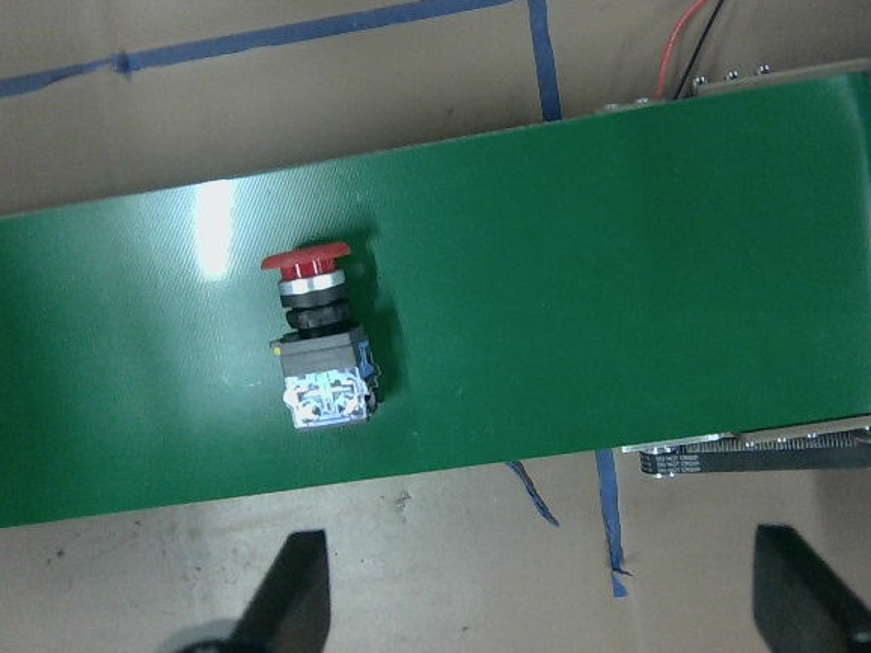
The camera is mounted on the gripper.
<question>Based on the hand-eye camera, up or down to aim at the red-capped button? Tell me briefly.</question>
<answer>Head up to aim at the red-capped button.</answer>
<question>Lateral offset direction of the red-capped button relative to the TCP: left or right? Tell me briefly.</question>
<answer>Left, judging by the image.</answer>
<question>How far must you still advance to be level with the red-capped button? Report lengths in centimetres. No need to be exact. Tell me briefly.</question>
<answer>Roughly 16 centimetres.</answer>
